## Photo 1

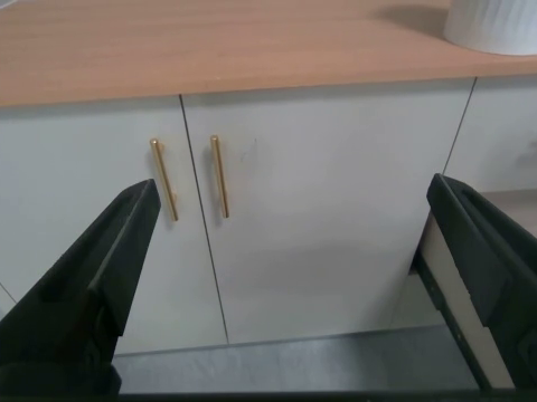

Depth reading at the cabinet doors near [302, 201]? 572 millimeters
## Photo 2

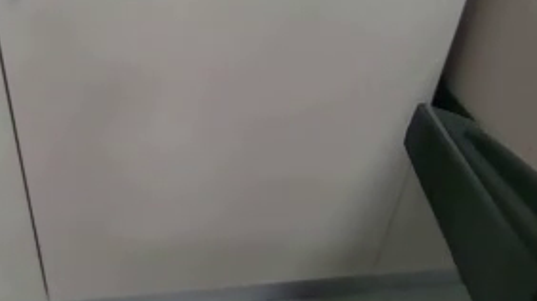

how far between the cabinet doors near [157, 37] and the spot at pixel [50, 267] 293 millimeters
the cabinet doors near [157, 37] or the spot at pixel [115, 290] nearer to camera The cabinet doors near [157, 37]
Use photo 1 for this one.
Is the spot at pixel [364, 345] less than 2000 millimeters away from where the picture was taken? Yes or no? Yes
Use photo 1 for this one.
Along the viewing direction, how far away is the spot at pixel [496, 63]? 449 millimeters
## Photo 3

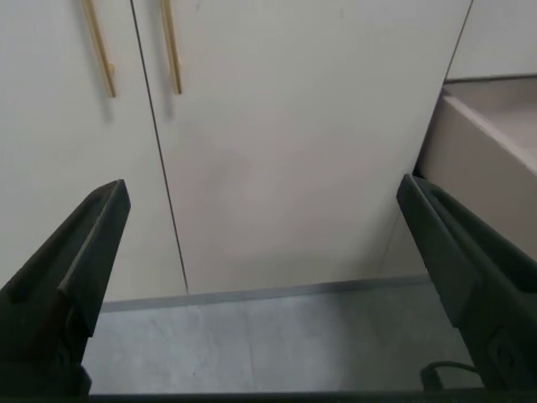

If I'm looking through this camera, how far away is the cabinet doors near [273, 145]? 514 millimeters
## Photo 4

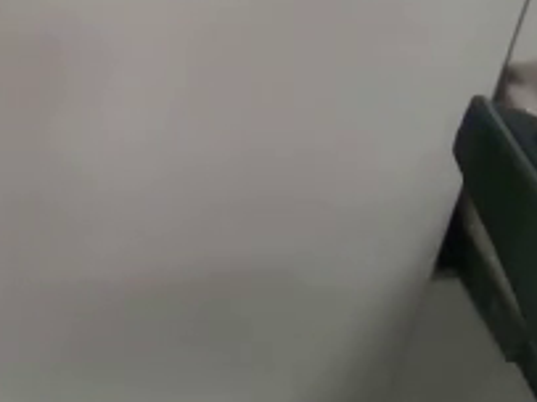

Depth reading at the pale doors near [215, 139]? 572 millimeters
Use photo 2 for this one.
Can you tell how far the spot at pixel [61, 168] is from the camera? 545 millimeters
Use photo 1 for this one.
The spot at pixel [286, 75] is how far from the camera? 423 millimeters
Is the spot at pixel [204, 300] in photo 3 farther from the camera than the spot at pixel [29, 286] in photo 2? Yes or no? Yes
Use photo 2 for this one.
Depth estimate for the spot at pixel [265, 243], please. 699 millimeters
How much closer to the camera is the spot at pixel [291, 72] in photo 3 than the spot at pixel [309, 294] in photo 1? 295 millimeters
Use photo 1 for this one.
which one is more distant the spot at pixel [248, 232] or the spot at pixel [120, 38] The spot at pixel [248, 232]
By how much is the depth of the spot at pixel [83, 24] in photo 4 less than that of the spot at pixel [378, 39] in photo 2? 78 millimeters
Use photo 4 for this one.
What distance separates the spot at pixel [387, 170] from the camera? 645 millimeters
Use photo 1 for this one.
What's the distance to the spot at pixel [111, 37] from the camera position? 516 millimeters
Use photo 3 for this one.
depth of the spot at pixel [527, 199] 422 millimeters
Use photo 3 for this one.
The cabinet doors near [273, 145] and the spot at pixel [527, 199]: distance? 303 millimeters
